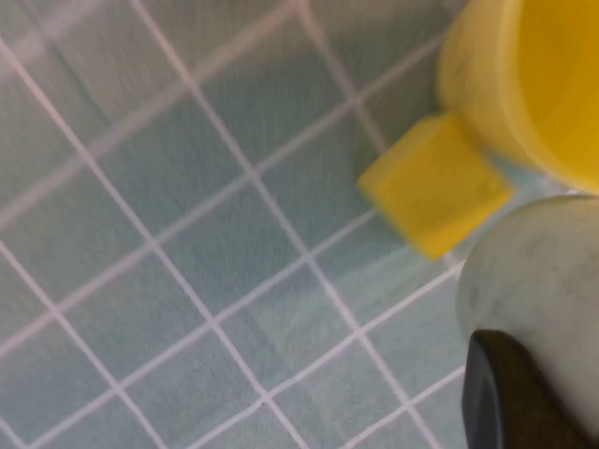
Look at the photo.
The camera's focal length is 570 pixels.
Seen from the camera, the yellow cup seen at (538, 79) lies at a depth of 229mm.
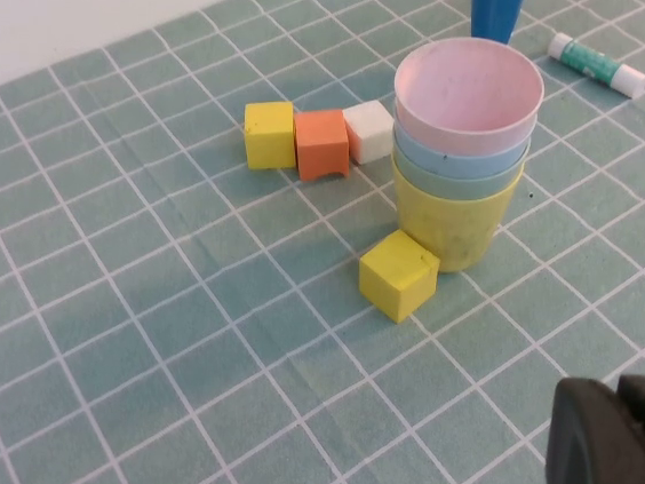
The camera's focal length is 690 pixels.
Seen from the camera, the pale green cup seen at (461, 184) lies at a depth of 381mm.
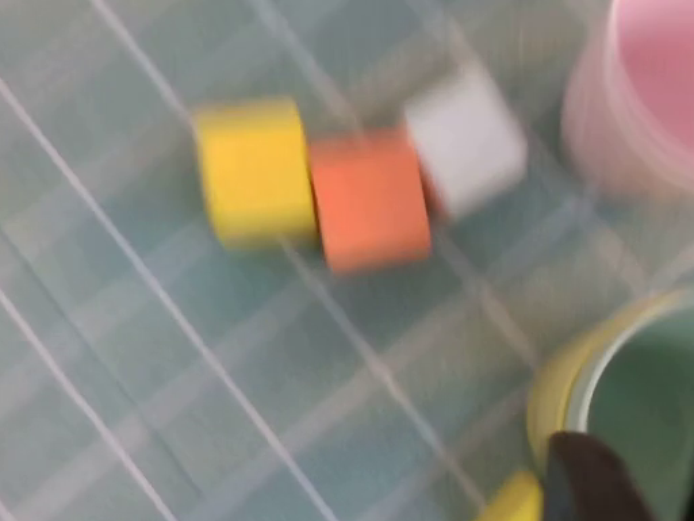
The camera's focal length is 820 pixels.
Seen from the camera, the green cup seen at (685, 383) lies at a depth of 301mm.
